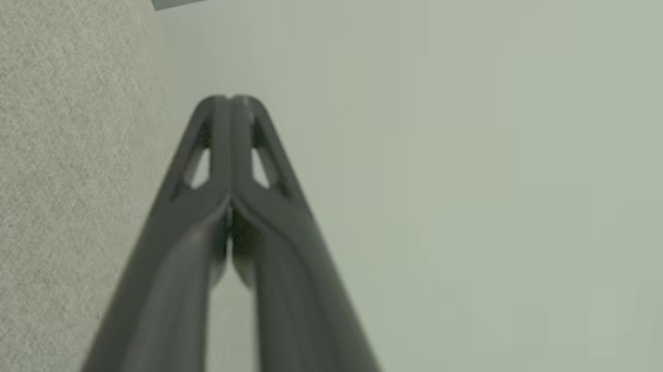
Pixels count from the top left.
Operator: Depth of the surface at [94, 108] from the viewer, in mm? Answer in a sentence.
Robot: The surface at [94, 108] lies at roughly 287 mm from the camera.
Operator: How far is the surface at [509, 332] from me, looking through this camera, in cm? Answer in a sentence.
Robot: The depth of the surface at [509, 332] is 116.9 cm.
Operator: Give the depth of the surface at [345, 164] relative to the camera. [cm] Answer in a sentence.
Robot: From the viewpoint of this photo, the surface at [345, 164] is 90.4 cm away.
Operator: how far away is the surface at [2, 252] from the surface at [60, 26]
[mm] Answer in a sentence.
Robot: The surface at [60, 26] and the surface at [2, 252] are 116 mm apart.
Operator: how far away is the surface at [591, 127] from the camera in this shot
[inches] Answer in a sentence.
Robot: The camera sees the surface at [591, 127] at a depth of 34.5 in.
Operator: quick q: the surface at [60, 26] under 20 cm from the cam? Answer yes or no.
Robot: No
